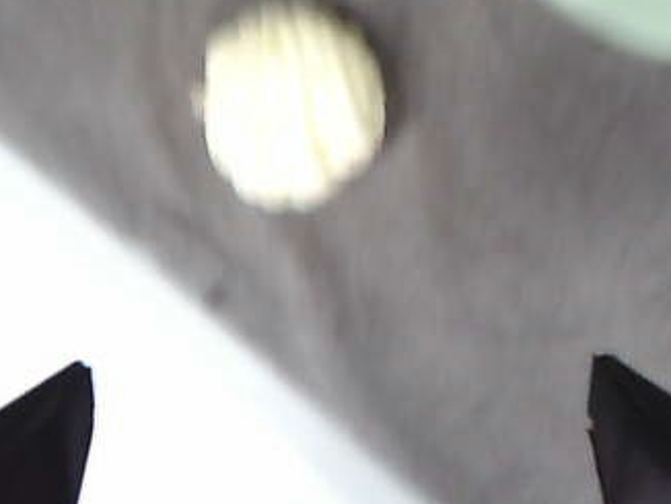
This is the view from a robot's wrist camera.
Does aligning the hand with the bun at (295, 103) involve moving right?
No.
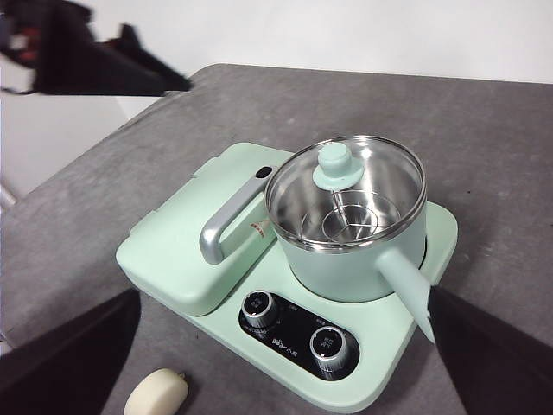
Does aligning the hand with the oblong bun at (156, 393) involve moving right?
No.
